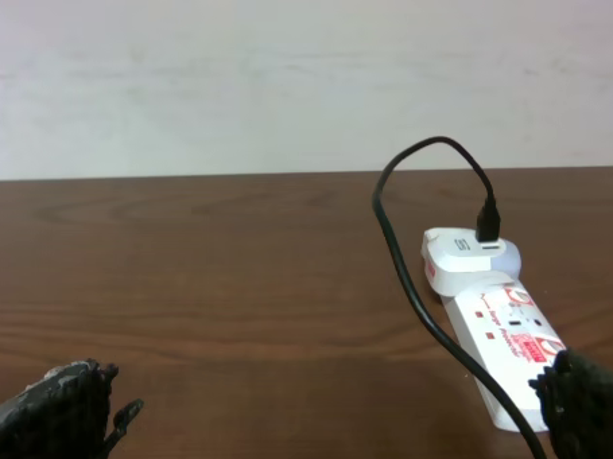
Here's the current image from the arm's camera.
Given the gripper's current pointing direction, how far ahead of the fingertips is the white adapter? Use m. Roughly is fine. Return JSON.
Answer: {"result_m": 0.17}
